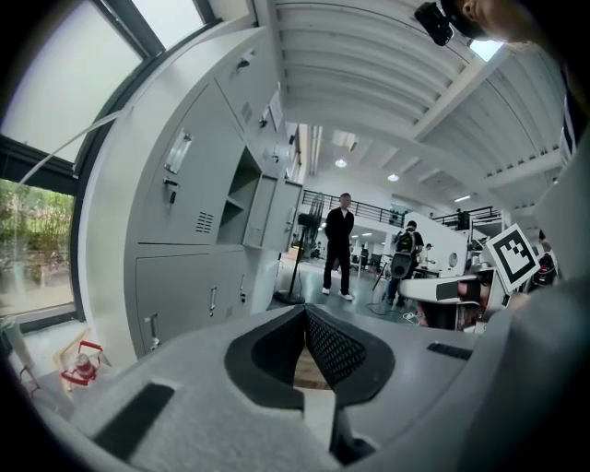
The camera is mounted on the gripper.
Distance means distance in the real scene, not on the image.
Euclidean distance pixel (x=357, y=168) to pixel (x=360, y=115):
428 centimetres
nearer of pixel (x=235, y=300) and pixel (x=337, y=182):
Pixel (x=235, y=300)
measured distance pixel (x=337, y=182) to pixel (x=279, y=251):
552 centimetres
range delta pixel (x=360, y=115) minus pixel (x=279, y=251):
63 centimetres
